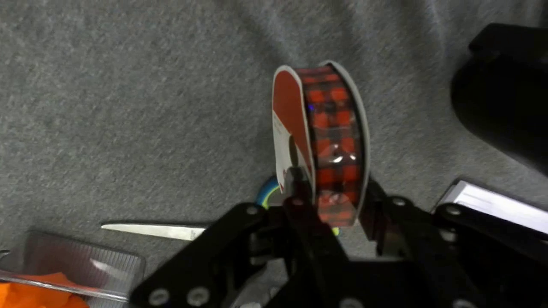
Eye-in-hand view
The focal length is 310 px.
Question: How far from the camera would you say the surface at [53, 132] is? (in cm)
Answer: The depth is 21.7 cm.

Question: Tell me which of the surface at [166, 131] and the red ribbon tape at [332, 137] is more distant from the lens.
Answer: The surface at [166, 131] lies farther out.

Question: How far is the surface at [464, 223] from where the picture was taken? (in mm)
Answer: Roughly 113 mm.

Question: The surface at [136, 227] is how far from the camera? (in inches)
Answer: Somewhere near 10.1 in.

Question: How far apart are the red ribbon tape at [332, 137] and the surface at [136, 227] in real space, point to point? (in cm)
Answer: Around 19.2 cm, point to point.

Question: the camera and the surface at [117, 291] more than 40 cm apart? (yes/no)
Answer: No

